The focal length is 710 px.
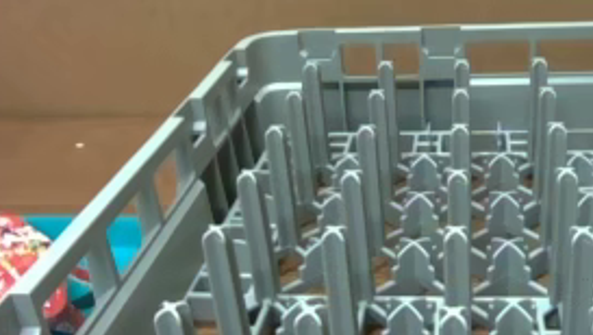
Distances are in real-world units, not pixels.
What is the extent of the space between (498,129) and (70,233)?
1.094 ft

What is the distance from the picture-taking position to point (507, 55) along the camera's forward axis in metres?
0.534

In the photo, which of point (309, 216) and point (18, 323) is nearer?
point (18, 323)

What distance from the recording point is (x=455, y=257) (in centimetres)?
34.2

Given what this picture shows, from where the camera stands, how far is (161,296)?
0.375 m

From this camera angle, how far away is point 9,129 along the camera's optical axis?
28.20 inches

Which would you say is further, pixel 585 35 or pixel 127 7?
pixel 127 7

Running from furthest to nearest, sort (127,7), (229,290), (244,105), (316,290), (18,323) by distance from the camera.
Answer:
1. (127,7)
2. (244,105)
3. (316,290)
4. (229,290)
5. (18,323)

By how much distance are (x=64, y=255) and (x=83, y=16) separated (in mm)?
414

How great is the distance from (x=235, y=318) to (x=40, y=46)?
1.482 feet

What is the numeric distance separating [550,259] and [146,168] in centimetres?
22.8

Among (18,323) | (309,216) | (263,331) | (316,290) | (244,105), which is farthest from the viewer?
(244,105)

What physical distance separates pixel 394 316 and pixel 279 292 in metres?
0.077

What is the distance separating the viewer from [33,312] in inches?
11.13

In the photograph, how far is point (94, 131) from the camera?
2.250 feet

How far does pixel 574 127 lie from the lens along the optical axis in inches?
19.91

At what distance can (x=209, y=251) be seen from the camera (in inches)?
12.65

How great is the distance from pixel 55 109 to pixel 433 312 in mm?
487

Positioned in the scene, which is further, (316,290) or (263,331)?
(316,290)

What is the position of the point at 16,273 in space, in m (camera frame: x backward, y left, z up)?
(-0.439, 0.158, -0.060)

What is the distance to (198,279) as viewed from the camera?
413 millimetres

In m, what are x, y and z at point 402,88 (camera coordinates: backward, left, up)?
(-0.541, -0.084, 0.062)

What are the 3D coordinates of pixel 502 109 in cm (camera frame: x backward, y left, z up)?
(-52.4, -15.9, 4.4)
